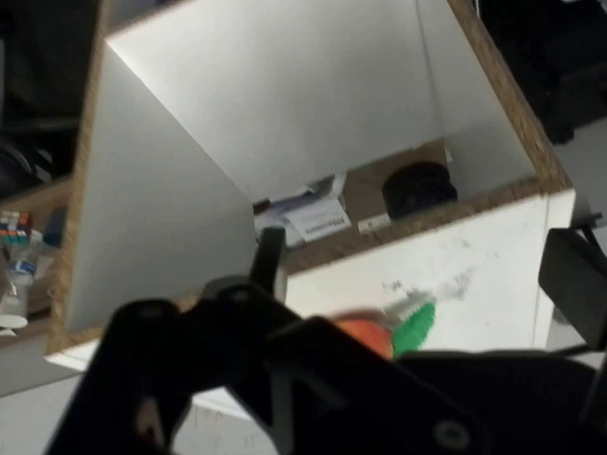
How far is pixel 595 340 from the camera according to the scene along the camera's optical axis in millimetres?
125

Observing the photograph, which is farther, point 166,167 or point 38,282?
point 38,282

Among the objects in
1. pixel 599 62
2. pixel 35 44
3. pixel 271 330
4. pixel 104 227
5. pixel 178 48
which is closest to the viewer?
pixel 271 330

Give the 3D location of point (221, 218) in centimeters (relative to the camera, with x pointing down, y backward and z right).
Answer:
(-1.0, -52.9, -9.1)

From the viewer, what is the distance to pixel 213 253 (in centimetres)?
48.2

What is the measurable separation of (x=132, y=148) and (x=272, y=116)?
0.169m

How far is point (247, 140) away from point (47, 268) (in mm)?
990

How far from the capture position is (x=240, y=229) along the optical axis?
56.7 centimetres

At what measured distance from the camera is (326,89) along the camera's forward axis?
0.504 metres

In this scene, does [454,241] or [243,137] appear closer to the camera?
[454,241]

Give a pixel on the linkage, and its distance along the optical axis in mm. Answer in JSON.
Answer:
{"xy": [336, 373], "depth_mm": 81}

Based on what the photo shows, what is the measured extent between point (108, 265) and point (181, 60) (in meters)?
0.227

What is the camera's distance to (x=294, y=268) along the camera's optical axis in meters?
0.248

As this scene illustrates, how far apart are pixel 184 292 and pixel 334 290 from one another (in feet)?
0.629

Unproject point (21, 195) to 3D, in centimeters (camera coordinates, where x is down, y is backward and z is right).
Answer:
(-7.5, -115.2, -66.5)

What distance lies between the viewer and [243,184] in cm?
60.3

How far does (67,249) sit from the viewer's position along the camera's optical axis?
317 mm

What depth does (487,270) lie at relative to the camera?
10.48 inches
